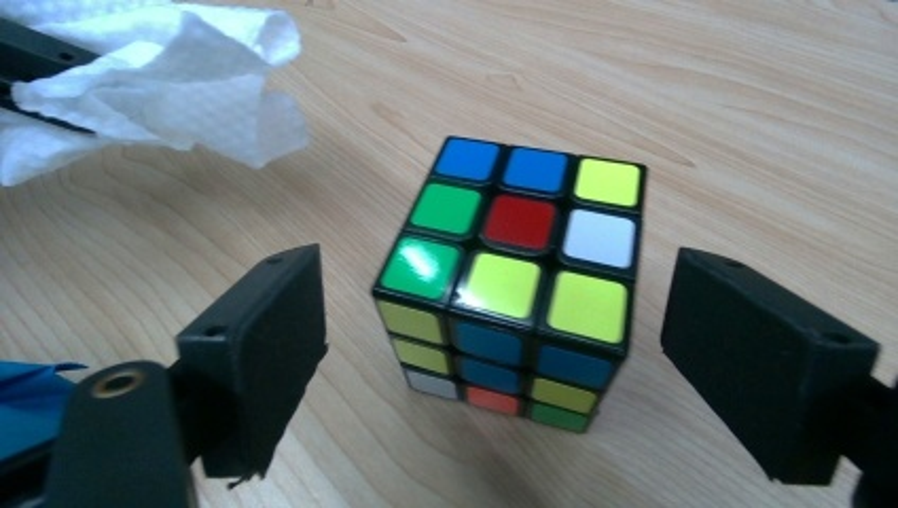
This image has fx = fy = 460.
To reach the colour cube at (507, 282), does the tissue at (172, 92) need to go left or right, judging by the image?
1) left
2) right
2
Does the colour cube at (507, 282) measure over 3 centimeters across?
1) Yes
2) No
1
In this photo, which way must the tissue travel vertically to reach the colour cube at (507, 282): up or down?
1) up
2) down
2
